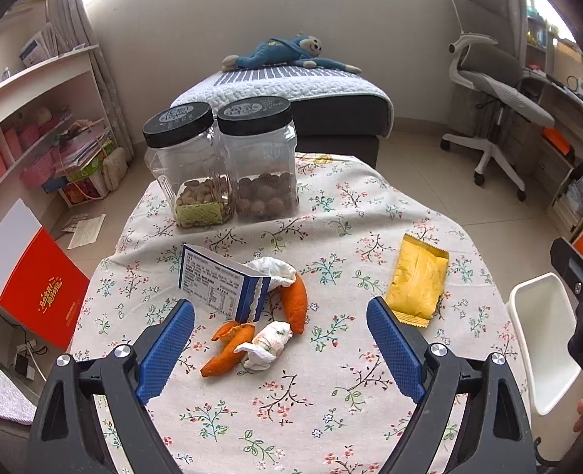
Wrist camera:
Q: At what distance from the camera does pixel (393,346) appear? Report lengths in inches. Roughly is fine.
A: 3 inches.
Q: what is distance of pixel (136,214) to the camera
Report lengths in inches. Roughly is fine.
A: 15 inches.
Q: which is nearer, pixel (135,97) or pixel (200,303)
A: Pixel (200,303).
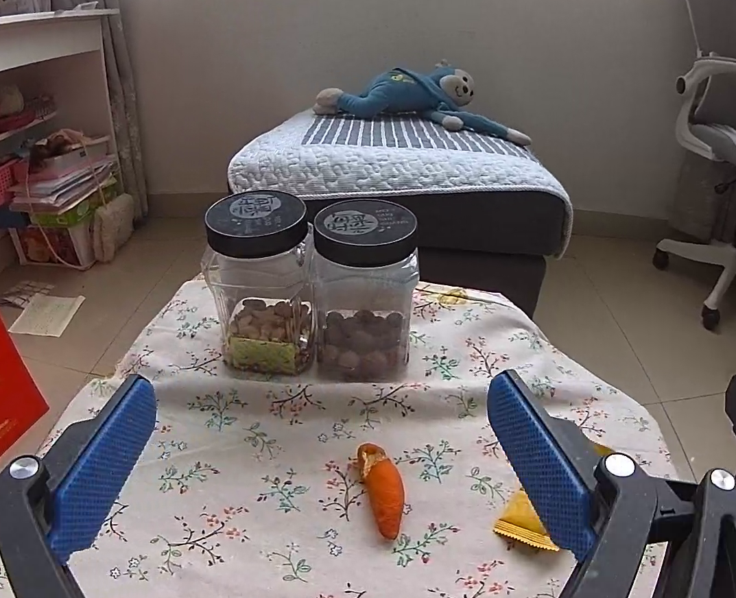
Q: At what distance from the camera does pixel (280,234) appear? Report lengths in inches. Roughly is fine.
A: 13 inches.
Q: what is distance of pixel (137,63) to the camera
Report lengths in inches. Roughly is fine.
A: 40 inches.
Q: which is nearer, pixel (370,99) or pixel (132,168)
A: Pixel (370,99).
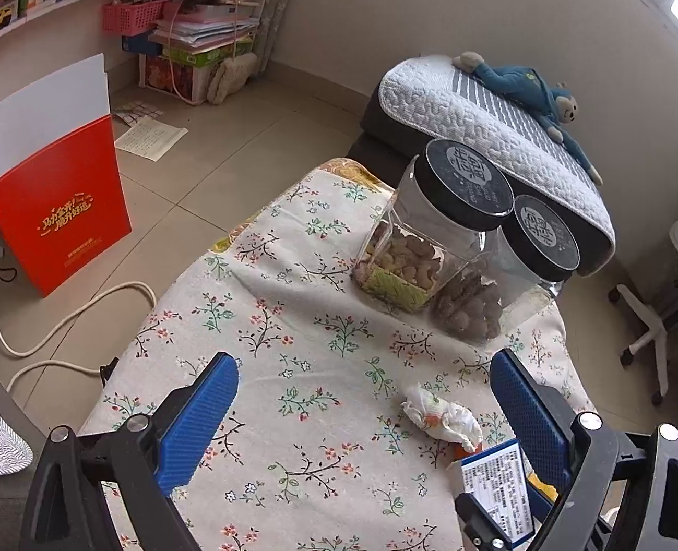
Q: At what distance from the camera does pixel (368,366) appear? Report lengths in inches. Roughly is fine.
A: 12 inches.
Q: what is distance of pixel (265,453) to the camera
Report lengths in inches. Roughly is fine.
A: 9 inches.
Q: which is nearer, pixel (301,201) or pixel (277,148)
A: Pixel (301,201).
